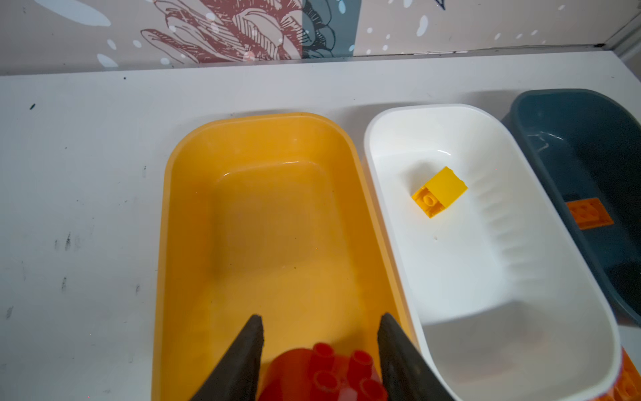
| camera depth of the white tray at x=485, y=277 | 238mm |
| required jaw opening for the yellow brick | 32mm |
